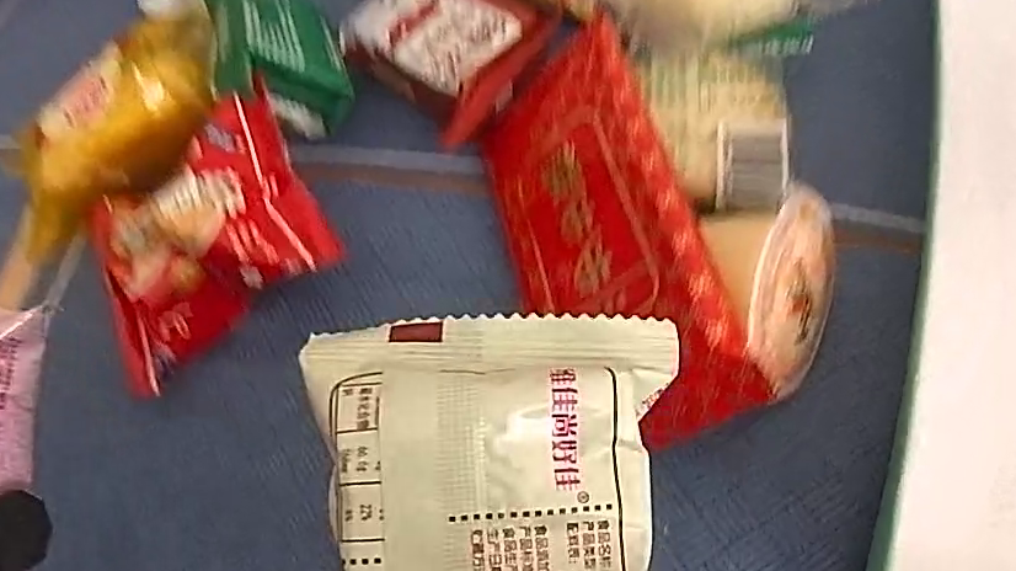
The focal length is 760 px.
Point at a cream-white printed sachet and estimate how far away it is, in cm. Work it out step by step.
Pixel: (495, 528)
Endpoints: (339, 557), (651, 525)
Size in the image = √((651 − 339)² + (557 − 525)²) = 314 px
Real size ≈ 4.9 cm
Depth = focal length × real size / size in the image = 760 × 4.9 / 314 = 11.9 cm
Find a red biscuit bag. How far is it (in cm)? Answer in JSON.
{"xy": [212, 244], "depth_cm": 19.6}
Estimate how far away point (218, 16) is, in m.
0.225
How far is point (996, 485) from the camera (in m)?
0.149
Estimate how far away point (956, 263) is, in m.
0.168
